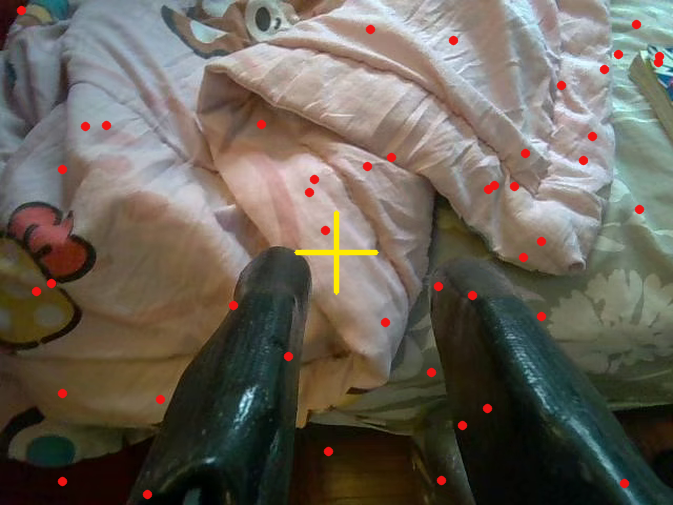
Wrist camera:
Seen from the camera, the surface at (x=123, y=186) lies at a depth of 22.1 centimetres.
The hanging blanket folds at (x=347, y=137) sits 25.4 centimetres from the camera.
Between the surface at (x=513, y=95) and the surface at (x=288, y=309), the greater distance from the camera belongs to the surface at (x=513, y=95).
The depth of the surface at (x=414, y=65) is 26.3 centimetres.
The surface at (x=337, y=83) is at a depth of 26.1 centimetres.
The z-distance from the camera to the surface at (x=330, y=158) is 25.1 centimetres.
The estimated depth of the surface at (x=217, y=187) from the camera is 27.1 centimetres.
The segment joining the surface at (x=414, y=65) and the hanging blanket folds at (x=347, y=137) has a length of 6.5 centimetres.
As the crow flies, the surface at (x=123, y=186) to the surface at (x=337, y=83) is 13.9 centimetres.
